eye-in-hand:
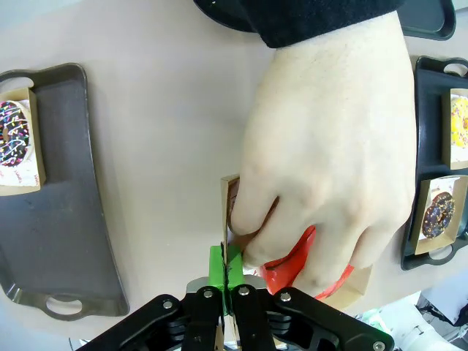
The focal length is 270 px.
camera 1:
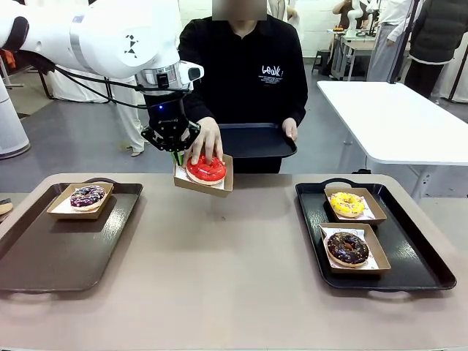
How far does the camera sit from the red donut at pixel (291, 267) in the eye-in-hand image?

6.4 inches

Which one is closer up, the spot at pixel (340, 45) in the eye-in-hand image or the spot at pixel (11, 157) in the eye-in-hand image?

The spot at pixel (340, 45) in the eye-in-hand image

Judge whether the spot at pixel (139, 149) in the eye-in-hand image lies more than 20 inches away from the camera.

Nope

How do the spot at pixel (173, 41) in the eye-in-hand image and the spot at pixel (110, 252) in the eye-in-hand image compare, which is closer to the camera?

The spot at pixel (173, 41) in the eye-in-hand image

